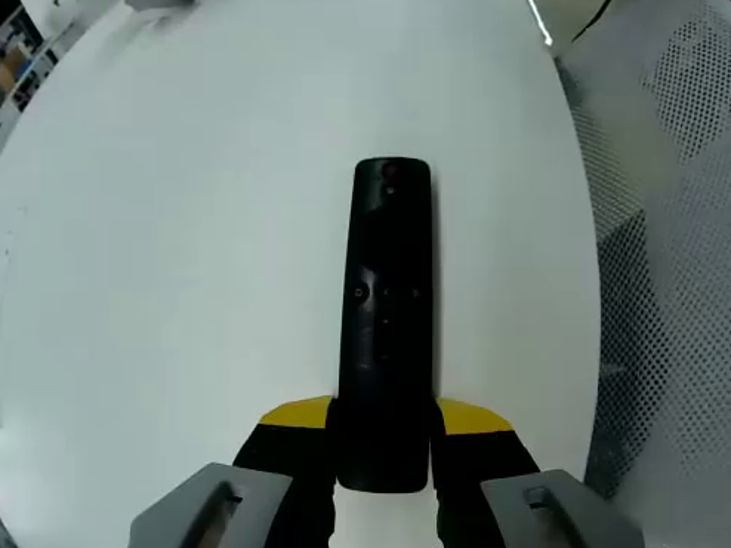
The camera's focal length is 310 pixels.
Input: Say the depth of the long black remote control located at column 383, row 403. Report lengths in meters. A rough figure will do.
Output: About 0.10 meters
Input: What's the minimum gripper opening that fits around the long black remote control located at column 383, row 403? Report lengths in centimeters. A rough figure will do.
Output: About 3 centimeters
